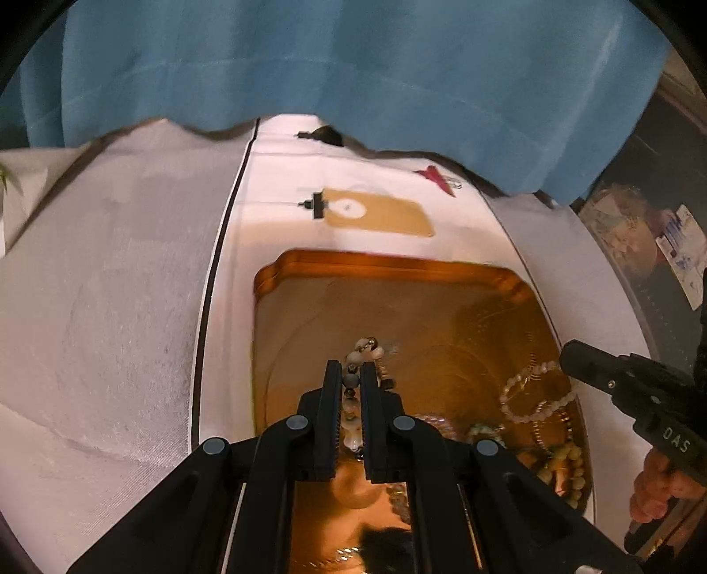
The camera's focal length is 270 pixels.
Input: From the camera's viewpoint, is the point at (563, 198) closer in than the piled jewelry seen at (548, 436)? Write 1 for yes and 0 for no.
Output: 0
Input: Of the point at (349, 176) and the gold tray seen at (397, 262), which one is farther from the camera?
Output: The point at (349, 176)
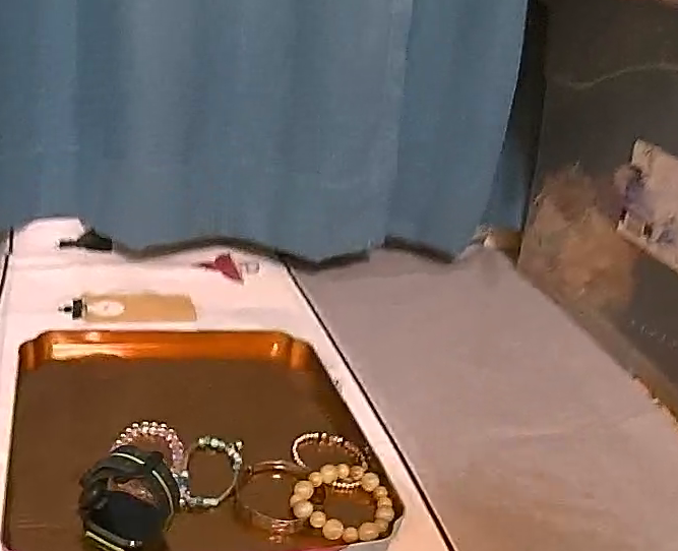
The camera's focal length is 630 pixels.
Input: From the camera's viewpoint, is the copper-toned tray seen at (72, 364) closer in than the point at (56, 259)? Write 1 for yes and 0 for no.
Output: 1
Input: Of the dark banded cuff seen at (130, 504) and the point at (47, 242), which one is farther from the camera?
Output: The point at (47, 242)
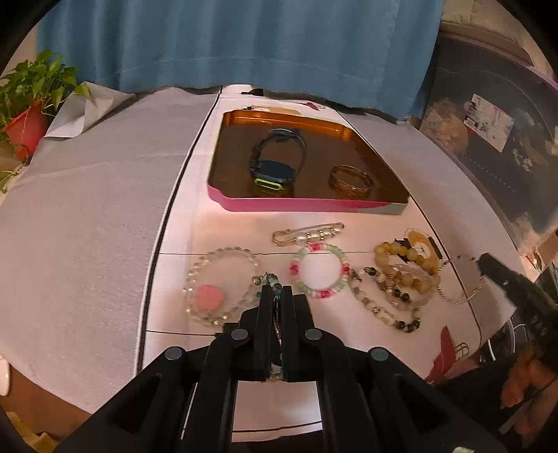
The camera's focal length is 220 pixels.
Input: From the camera's viewpoint, is the point at (374, 143) closer in than the pearl pin seen at (308, 236)? Write 1 for yes and 0 for no.
Output: 0
Input: Of the pink stone seen at (216, 289) and the point at (239, 62), which one is farther from the camera?
Output: The point at (239, 62)
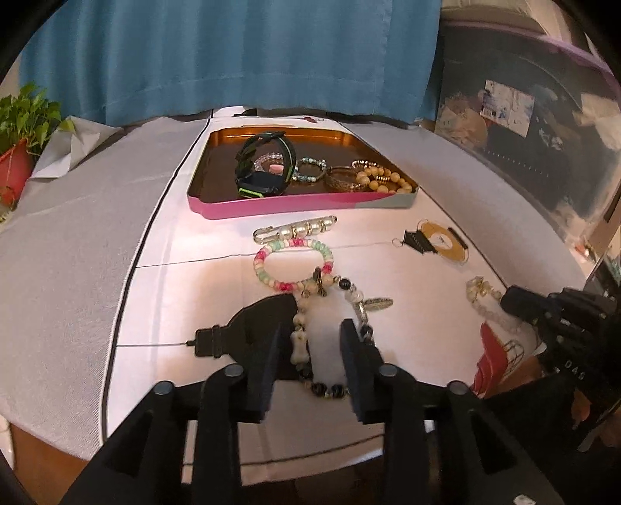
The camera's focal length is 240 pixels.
Input: From the camera's viewpoint, is the pearl pin seen at (294, 229) closer in than the black watch seen at (264, 164)? Write 1 for yes and 0 for no.
Output: 1
Input: Of the pink tin tray seen at (294, 204) and the point at (498, 362), which one is farther from the camera?
Output: The pink tin tray seen at (294, 204)
